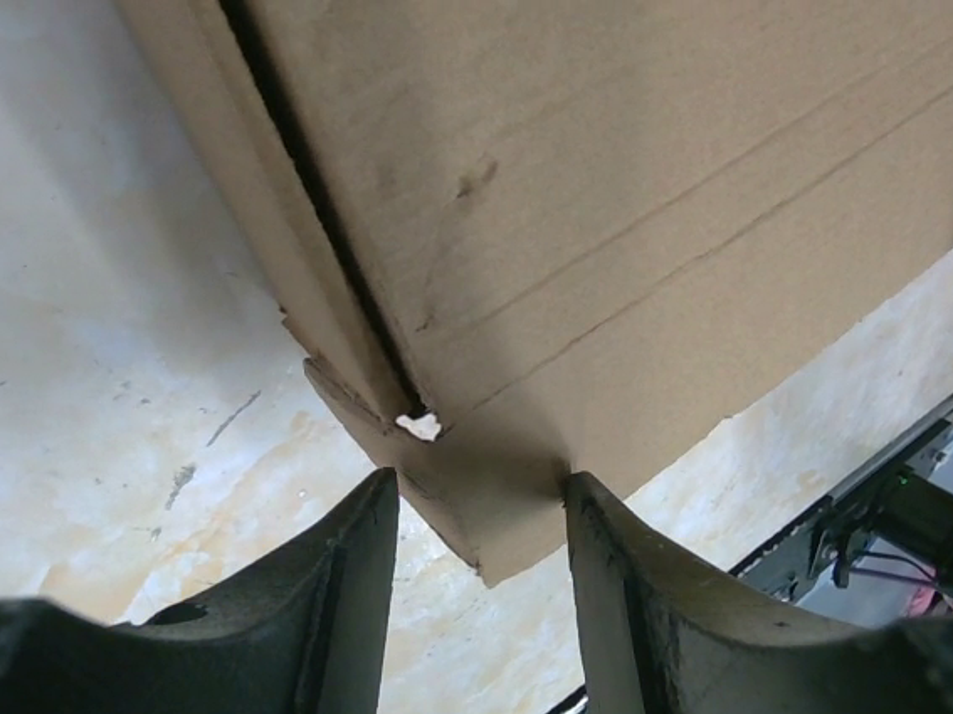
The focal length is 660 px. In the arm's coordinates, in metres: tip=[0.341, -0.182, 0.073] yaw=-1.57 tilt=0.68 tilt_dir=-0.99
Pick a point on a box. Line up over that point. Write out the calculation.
Box: pixel (565, 227)
Going straight down, the gripper lands at: (490, 488)
Gap right in the image: about 0.011 m
Gap up in the image: about 0.060 m
Image right, in the arm's axes = (cos(yaw), sin(yaw)) = (cos(-1.57), sin(-1.57)) = (0.001, -1.000)
Image up, in the arm's axes = (-sin(yaw), cos(yaw)) = (1.000, 0.001)
Move = gap right * image right + gap up * image up = 0.011 * (0.001, -1.000) + 0.060 * (1.000, 0.001) = (0.060, -0.011) m
Target = tip + move = (0.341, -0.182) + (0.060, -0.011) = (0.401, -0.193) m
Distance to move = sqrt(0.060^2 + (-0.011)^2) = 0.061 m
Lined up before moving (within 0.02 m)? 0.061 >= 0.02, so no
